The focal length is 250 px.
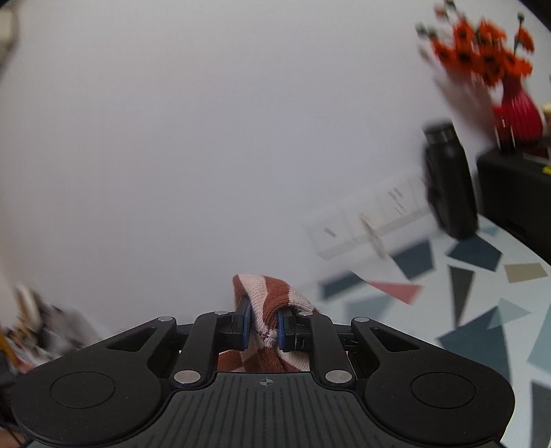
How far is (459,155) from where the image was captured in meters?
0.371

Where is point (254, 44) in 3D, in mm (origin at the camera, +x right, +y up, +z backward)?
(-17, 402, -437)

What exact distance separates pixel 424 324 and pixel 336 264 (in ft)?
0.892

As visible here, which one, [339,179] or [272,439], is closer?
[272,439]

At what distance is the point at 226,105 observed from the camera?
0.496 meters

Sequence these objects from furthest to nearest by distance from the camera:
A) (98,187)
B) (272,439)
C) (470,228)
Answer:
(98,187) → (470,228) → (272,439)

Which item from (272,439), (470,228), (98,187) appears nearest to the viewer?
(272,439)

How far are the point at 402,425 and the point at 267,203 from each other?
1.768 ft

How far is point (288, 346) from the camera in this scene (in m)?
0.092

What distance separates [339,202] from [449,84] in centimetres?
39.3

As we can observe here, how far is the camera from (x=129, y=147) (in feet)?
1.837

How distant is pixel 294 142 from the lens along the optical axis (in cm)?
50.5

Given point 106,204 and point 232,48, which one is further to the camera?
point 106,204

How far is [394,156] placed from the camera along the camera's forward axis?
481 millimetres

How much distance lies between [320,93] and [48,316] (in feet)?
3.940

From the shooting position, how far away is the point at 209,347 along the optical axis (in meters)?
0.071

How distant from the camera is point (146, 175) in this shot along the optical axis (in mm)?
582

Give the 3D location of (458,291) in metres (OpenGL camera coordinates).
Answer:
(0.342, -0.094, -0.356)

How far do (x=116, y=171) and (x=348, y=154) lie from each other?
1.852 feet

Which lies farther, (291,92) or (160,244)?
(160,244)

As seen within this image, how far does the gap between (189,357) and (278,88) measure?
1.727 feet

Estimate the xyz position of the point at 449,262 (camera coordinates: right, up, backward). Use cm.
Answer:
(37.5, -5.1, -42.4)

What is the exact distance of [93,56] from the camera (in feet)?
1.548
